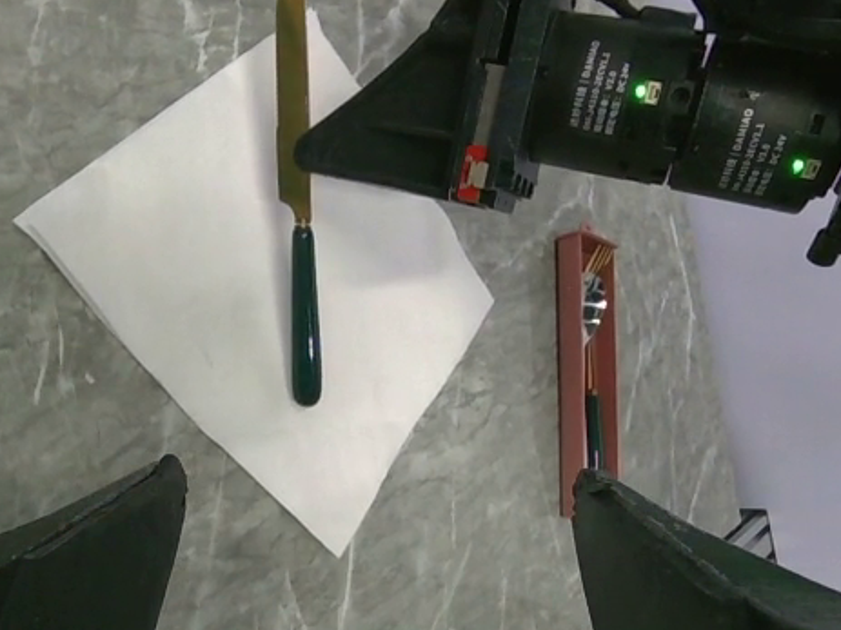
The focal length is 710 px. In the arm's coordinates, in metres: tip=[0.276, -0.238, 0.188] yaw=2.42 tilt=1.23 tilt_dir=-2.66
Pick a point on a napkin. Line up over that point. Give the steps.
Napkin: at (191, 267)
Where the gripper would land: (70, 501)
Error right in the image ~ 0.039 m
Error up in the image ~ 0.105 m
Image right, in the arm's axes = (cos(yaw), sin(yaw)) = (cos(2.42), sin(2.42)) = (-0.751, 0.661)
Image up, in the arm's axes = (-sin(yaw), cos(yaw)) = (-0.661, -0.751)
Move = error right * image right + error up * image up = 0.039 * (-0.751, 0.661) + 0.105 * (-0.661, -0.751) = (-0.099, -0.053) m
Target = tip + move = (0.276, -0.238) + (-0.099, -0.053) = (0.177, -0.291) m
Distance to move = sqrt((-0.099)**2 + (-0.053)**2) = 0.112 m
Lined up before the move (within 0.02 m)? 0.112 >= 0.02, so no
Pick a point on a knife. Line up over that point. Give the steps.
Knife: at (291, 68)
Where the gripper would land: (70, 501)
Error right in the image ~ 0.078 m
Error up in the image ~ 0.218 m
Image right, in the arm's axes = (cos(yaw), sin(yaw)) = (cos(2.42), sin(2.42)) = (-0.751, 0.661)
Image up, in the arm's axes = (-sin(yaw), cos(yaw)) = (-0.661, -0.751)
Move = error right * image right + error up * image up = 0.078 * (-0.751, 0.661) + 0.218 * (-0.661, -0.751) = (-0.203, -0.112) m
Target = tip + move = (0.276, -0.238) + (-0.203, -0.112) = (0.073, -0.350) m
Distance to move = sqrt((-0.203)**2 + (-0.112)**2) = 0.232 m
Lined up before the move (within 0.02 m)? 0.232 >= 0.02, so no
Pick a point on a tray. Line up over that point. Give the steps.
Tray: at (569, 409)
Where the gripper would land: (70, 501)
Error right in the image ~ 0.323 m
Error up in the image ~ 0.078 m
Image right, in the arm's axes = (cos(yaw), sin(yaw)) = (cos(2.42), sin(2.42)) = (-0.751, 0.661)
Image up, in the arm's axes = (-sin(yaw), cos(yaw)) = (-0.661, -0.751)
Move = error right * image right + error up * image up = 0.323 * (-0.751, 0.661) + 0.078 * (-0.661, -0.751) = (-0.294, 0.155) m
Target = tip + move = (0.276, -0.238) + (-0.294, 0.155) = (-0.018, -0.083) m
Distance to move = sqrt((-0.294)**2 + 0.155**2) = 0.332 m
Lined up before the move (within 0.02 m)? 0.332 >= 0.02, so no
